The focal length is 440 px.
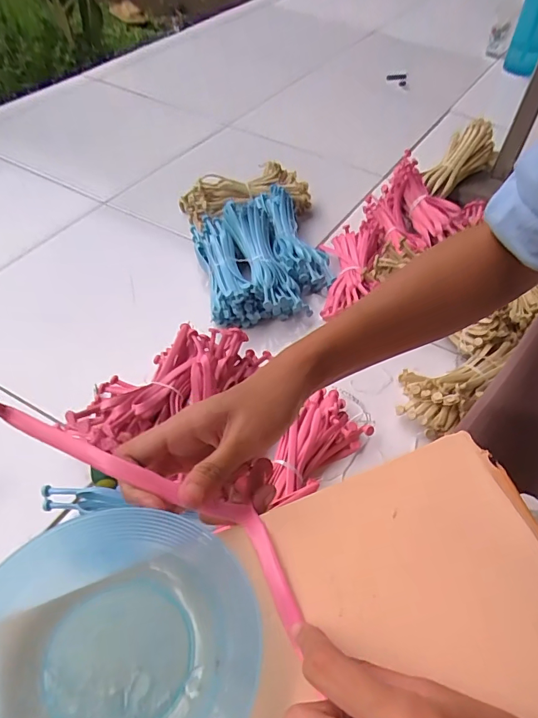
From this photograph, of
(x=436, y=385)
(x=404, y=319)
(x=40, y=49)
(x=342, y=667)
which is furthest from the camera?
(x=40, y=49)

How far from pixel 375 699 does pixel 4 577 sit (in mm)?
173

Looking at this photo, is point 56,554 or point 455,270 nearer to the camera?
point 56,554

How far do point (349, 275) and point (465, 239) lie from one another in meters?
0.36

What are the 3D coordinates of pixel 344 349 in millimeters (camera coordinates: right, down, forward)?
(51, -3, 292)

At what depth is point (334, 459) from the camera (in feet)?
1.73

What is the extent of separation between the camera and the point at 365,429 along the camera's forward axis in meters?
0.53

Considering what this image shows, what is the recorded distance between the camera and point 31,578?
7.96 inches

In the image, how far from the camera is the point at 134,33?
7.975ft

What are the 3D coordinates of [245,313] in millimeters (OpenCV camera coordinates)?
(-30, -56, 654)

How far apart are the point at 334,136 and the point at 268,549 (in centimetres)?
142.7

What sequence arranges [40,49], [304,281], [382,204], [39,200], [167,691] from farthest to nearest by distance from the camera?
[40,49]
[39,200]
[382,204]
[304,281]
[167,691]

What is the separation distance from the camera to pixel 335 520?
23.4 centimetres

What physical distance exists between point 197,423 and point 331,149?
1.41 metres

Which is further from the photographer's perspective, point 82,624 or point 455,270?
point 455,270

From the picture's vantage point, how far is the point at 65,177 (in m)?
1.34

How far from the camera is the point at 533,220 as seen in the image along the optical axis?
28.0cm

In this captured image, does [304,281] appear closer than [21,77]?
Yes

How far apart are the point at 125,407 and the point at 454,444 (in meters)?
0.32

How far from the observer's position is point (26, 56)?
1670 millimetres

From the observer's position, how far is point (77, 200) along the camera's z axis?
36.72 inches

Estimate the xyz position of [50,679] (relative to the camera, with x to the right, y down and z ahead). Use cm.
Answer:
(-9.8, 14.5, 18.2)

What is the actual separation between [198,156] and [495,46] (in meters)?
0.92
